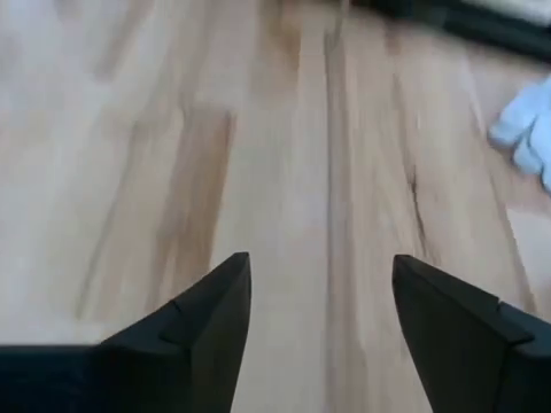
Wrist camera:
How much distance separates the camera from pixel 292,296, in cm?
21.3
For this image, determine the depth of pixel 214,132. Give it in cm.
26.4
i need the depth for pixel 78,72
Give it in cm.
26.5
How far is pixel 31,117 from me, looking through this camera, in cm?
23.8
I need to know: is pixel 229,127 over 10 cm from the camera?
yep
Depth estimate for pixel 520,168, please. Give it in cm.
31.8
